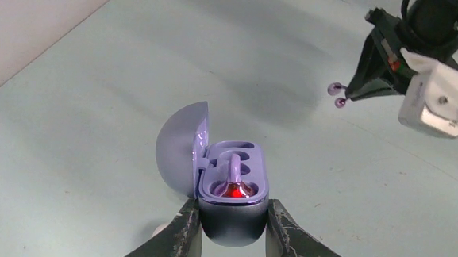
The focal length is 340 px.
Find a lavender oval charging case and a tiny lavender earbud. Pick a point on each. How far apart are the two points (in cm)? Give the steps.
Lavender oval charging case: at (195, 163), depth ≈ 12.7 cm
Tiny lavender earbud: at (232, 189), depth ≈ 12.6 cm
Difference across the image ≈ 1.7 cm
Depth difference = 12.7 - 12.6 = 0.1 cm
Total distance = √(difference across the image² + depth difference²) = √(1.7² + 0.1²) = 1.7 cm
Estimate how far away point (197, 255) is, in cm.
8.8
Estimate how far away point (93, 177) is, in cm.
42.1
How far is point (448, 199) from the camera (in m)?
0.386
